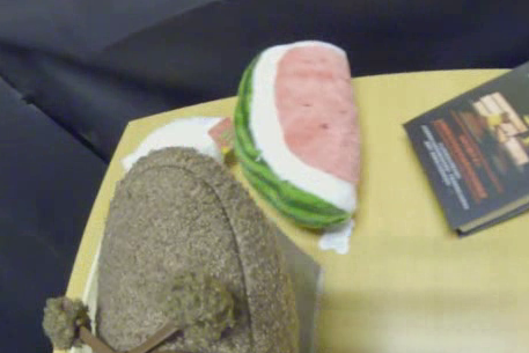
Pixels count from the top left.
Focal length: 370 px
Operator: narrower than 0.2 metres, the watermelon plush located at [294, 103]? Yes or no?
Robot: Yes
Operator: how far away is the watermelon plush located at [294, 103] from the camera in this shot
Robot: Its depth is about 15.7 inches.
